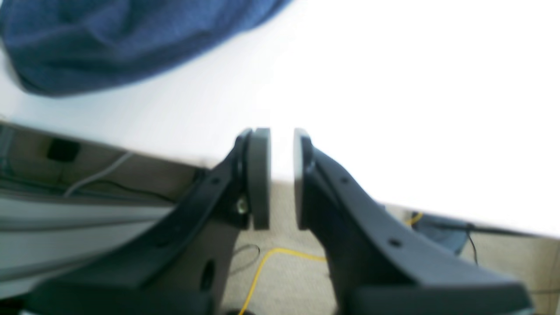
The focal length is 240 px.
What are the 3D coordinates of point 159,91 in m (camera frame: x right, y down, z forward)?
(-0.090, -0.050, 0.179)

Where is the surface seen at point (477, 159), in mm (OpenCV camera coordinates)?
(170, 1, 205)

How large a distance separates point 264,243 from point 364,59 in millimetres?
778

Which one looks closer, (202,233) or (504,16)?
(202,233)

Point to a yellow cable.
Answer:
(259,269)

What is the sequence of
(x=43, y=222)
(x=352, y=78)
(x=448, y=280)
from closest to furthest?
(x=448, y=280)
(x=43, y=222)
(x=352, y=78)

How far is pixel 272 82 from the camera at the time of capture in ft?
0.635

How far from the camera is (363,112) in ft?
0.655

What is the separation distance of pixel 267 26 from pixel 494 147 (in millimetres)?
224

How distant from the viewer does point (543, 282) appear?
1.009 metres

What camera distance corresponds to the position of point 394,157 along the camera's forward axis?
0.195 metres

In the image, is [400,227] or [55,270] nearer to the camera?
[400,227]

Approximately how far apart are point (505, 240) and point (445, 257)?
138.9 centimetres

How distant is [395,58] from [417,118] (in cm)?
5.8

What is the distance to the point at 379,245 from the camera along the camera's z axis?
5.5 centimetres

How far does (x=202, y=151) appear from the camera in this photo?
174 millimetres

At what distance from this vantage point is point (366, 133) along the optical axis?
0.644ft

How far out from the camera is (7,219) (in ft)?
0.420
